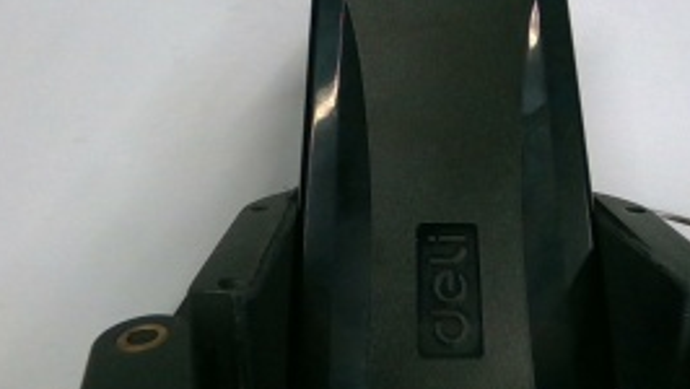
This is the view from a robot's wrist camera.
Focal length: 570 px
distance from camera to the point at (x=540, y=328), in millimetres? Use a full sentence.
The distance from the camera to the point at (x=540, y=328) is 74mm.
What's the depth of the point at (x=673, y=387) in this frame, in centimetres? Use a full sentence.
From where the picture was taken, the point at (x=673, y=387) is about 6.2cm away.
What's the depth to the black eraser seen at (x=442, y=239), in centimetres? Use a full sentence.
The estimated depth of the black eraser seen at (x=442, y=239) from the camera is 7.9cm.
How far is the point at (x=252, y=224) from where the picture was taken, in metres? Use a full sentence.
The depth of the point at (x=252, y=224) is 0.084m.
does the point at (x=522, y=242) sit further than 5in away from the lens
no
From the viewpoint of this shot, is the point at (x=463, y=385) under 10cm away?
yes
